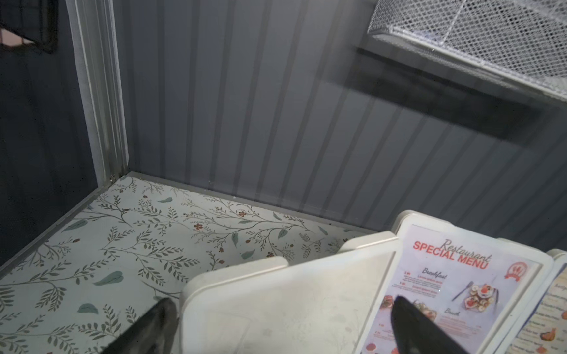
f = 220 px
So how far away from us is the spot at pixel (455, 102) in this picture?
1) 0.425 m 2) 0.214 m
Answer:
1
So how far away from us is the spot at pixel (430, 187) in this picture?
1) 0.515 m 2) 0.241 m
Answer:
1
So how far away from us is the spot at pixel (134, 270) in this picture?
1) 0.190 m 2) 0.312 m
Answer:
2
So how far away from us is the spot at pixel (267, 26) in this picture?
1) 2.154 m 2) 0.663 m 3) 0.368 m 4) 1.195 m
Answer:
3
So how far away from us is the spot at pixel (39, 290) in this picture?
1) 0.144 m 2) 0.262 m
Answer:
2
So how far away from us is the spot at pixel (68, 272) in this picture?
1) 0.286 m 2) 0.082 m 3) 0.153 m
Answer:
1
